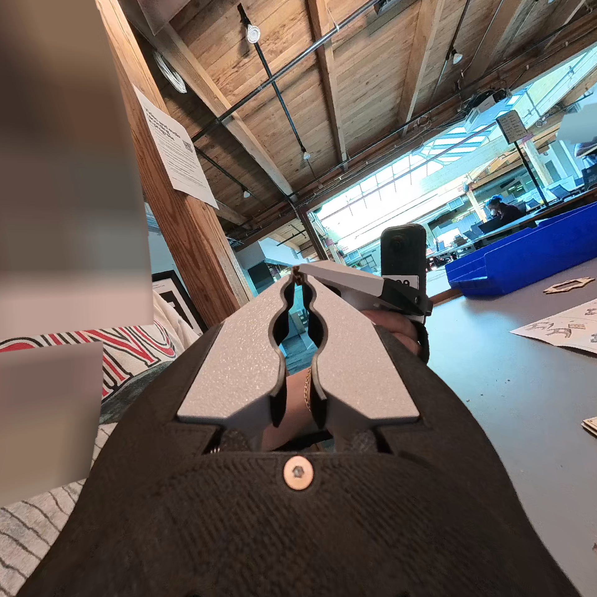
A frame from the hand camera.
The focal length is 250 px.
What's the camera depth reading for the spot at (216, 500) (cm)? around 4.6 centimeters
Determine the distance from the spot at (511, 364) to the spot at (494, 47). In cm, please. around 570.3 centimeters
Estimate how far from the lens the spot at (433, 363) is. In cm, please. around 38.8 centimeters
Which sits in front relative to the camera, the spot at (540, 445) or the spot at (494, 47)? the spot at (540, 445)
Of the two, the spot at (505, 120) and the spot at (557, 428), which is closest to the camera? the spot at (557, 428)
